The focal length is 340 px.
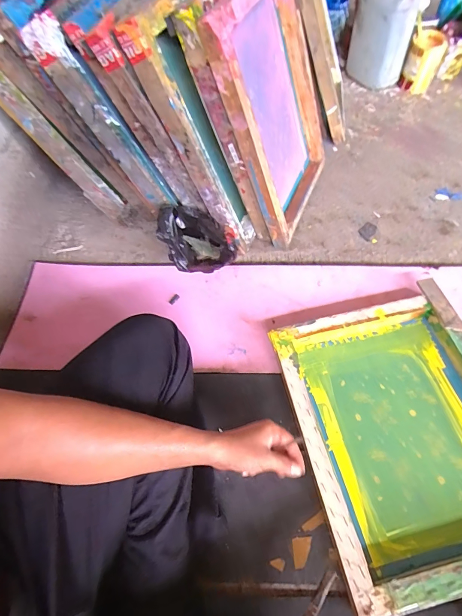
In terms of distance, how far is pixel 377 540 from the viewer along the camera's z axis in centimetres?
48.6

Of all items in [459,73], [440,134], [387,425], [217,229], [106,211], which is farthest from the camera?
[459,73]

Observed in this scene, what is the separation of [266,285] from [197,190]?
0.248 m

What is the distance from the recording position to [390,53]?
1066mm

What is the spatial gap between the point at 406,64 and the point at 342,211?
0.611 meters

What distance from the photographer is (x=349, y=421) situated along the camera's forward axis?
1.942 feet

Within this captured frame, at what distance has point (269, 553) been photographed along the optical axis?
49.6cm

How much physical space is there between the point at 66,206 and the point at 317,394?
2.574ft

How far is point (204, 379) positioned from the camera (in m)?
0.657

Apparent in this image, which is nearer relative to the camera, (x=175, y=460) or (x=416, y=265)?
(x=175, y=460)

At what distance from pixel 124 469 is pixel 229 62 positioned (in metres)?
0.608

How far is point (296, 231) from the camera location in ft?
2.783

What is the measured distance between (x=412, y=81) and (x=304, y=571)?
137.7 centimetres

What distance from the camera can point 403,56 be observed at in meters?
1.073

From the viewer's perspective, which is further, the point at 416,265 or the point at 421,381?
the point at 416,265

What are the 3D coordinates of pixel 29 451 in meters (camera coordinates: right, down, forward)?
(-0.214, 0.155, 0.364)

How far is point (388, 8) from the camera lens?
3.198 feet

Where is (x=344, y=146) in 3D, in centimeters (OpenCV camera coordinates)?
(34.5, -48.0, 102.1)

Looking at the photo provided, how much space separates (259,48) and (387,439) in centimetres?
75.8

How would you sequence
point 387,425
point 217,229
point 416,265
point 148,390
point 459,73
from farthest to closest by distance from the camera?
point 459,73, point 416,265, point 217,229, point 387,425, point 148,390

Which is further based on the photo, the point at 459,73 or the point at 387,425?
the point at 459,73

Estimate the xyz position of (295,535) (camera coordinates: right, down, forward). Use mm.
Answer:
(103, 362, 503)

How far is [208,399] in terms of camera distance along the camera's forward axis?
25.22 inches
